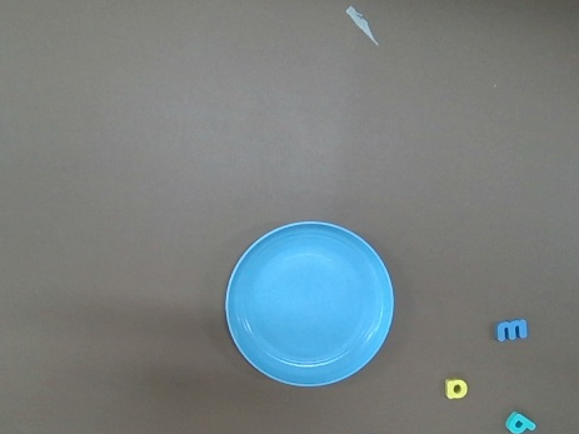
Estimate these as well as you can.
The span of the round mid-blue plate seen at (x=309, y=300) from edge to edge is 19.7cm.
